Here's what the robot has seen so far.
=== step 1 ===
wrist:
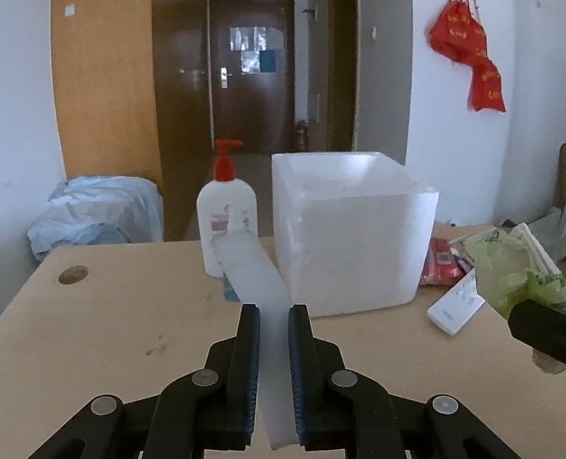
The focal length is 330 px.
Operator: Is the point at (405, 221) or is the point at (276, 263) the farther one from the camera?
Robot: the point at (276, 263)
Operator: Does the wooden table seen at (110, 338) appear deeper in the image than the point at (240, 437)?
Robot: yep
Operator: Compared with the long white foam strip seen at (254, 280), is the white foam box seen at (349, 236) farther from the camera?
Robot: yep
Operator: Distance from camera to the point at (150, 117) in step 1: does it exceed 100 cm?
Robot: yep
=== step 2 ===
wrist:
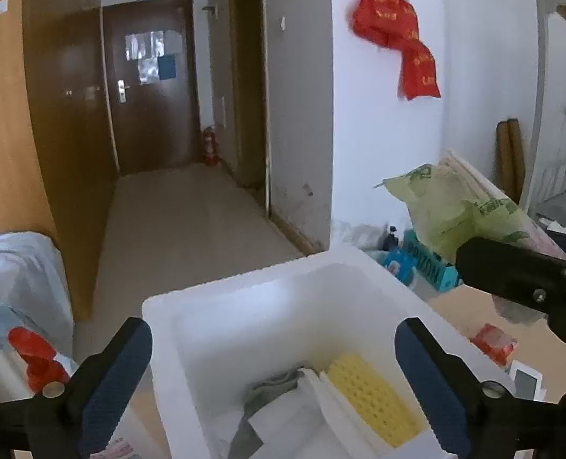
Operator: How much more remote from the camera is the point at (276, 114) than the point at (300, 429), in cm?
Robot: 168.2 cm
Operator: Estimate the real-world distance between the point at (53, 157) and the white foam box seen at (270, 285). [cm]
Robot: 152.0 cm
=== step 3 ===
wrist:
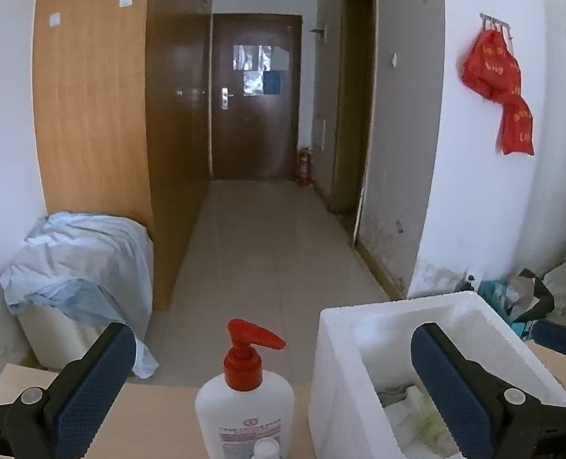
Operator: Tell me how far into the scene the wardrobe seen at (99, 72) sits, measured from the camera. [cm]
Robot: 112.0 cm
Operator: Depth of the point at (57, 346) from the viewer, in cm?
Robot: 105.8 cm
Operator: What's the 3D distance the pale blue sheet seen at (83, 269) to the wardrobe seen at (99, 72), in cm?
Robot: 82.3 cm
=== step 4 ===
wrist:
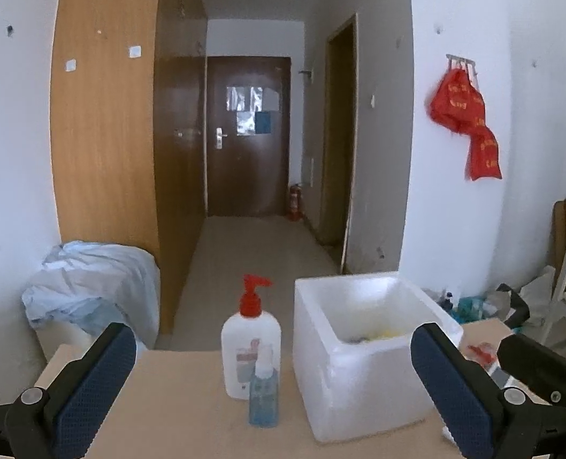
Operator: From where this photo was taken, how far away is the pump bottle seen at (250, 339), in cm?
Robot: 39.8 cm
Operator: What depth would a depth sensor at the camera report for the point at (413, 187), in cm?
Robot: 157.9 cm
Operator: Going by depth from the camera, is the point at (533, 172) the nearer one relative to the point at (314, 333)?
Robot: nope
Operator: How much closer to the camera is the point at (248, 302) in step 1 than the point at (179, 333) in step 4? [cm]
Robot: 163.3 cm
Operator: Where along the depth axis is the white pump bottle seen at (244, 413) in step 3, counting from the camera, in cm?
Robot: 21.4 cm
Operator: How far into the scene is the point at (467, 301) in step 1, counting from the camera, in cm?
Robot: 37.7 cm
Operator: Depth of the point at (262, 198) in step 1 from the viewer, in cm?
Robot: 276.2 cm
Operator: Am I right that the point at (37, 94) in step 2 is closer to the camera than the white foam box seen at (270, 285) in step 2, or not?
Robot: nope
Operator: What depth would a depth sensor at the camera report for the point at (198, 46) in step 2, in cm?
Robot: 315.1 cm
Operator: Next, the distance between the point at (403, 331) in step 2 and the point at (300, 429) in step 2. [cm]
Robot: 18.3 cm
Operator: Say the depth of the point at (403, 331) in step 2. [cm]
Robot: 10.3 cm
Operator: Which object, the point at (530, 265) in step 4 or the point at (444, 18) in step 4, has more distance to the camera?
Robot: the point at (530, 265) in step 4
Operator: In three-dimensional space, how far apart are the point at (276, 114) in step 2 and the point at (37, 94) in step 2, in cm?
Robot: 134.4 cm
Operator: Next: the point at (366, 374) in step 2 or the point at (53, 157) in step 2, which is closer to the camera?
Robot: the point at (366, 374) in step 2
